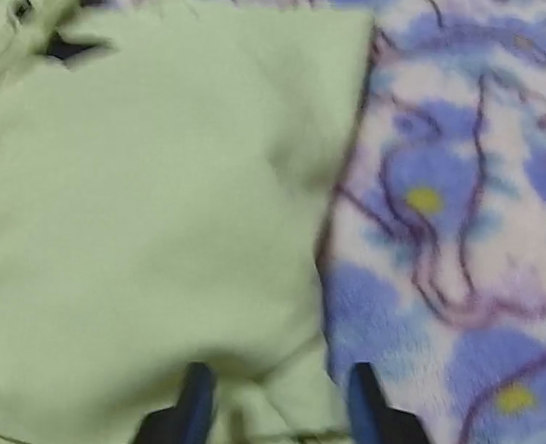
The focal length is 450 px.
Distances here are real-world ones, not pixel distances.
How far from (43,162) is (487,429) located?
228 millimetres

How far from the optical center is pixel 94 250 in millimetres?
165

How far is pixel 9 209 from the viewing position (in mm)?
196

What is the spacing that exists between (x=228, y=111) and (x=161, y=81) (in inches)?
2.06

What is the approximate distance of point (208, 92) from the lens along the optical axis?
197 millimetres

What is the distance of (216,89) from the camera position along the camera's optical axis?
0.645 ft

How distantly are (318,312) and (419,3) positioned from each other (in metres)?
0.180

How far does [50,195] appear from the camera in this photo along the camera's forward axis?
191 millimetres

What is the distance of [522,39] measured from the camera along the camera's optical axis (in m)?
0.193

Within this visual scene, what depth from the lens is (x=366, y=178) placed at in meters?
0.172

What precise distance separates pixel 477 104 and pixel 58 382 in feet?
0.679

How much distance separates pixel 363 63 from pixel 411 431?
16.0cm

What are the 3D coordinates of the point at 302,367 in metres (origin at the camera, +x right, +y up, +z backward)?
(0.010, -0.047, -0.139)

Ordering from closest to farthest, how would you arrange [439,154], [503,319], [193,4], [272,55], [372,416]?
[372,416], [503,319], [439,154], [272,55], [193,4]

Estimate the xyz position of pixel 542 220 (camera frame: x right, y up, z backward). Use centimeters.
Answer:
(10.1, 0.2, -14.6)

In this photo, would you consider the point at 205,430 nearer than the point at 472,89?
Yes

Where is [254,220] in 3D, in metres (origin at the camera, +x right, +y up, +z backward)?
(-0.006, 0.001, -0.151)

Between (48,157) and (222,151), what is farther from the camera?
(48,157)

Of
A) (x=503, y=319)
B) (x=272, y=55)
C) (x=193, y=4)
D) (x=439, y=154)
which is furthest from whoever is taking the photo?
(x=193, y=4)

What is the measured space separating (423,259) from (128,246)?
10.8cm

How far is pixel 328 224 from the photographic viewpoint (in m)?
0.168

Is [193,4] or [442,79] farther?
[193,4]

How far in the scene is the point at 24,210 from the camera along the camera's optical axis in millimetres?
192
